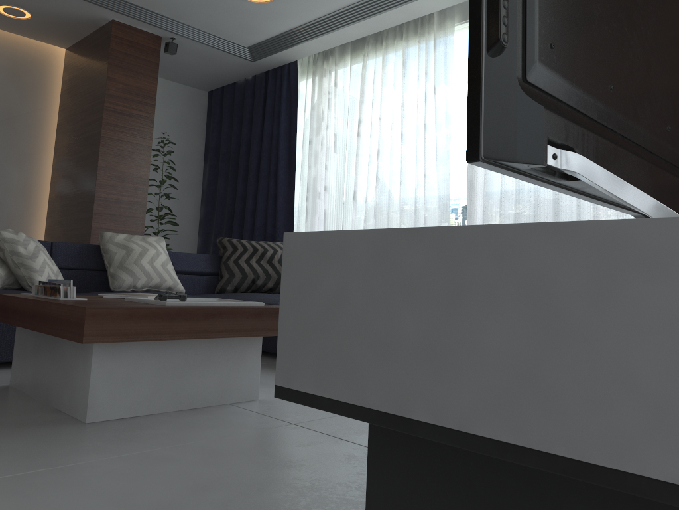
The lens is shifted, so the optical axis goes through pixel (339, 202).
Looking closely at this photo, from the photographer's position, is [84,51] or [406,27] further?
[84,51]

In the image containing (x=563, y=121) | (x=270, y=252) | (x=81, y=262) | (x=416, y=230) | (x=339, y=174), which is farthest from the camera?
(x=339, y=174)

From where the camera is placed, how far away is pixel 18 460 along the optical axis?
1360 millimetres

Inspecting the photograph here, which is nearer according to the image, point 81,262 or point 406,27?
point 81,262

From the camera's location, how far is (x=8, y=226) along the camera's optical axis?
534 centimetres

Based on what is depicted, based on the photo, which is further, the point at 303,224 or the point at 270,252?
the point at 303,224

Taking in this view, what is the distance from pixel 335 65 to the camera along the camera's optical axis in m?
5.39

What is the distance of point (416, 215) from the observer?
4.55 meters

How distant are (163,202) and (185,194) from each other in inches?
11.3

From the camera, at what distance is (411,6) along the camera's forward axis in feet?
14.7

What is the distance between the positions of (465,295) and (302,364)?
239mm

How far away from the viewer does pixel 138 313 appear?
1.75 metres

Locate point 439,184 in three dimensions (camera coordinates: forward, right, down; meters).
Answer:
(4.43, 0.76, -0.13)

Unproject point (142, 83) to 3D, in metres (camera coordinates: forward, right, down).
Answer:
(5.11, -1.72, -1.04)

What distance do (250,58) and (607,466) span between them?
5.59 m

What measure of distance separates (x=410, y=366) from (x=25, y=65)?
5.99 m

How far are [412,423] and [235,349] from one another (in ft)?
5.32

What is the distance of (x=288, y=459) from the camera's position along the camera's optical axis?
146cm

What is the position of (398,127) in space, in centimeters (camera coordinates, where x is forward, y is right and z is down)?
(484, 49, -62)

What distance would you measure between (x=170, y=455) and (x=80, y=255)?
8.44 ft

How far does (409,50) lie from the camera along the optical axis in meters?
4.81

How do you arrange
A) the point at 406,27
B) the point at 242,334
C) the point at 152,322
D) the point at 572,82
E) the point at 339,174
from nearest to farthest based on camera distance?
1. the point at 572,82
2. the point at 152,322
3. the point at 242,334
4. the point at 406,27
5. the point at 339,174

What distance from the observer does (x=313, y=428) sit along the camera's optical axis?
70.0 inches
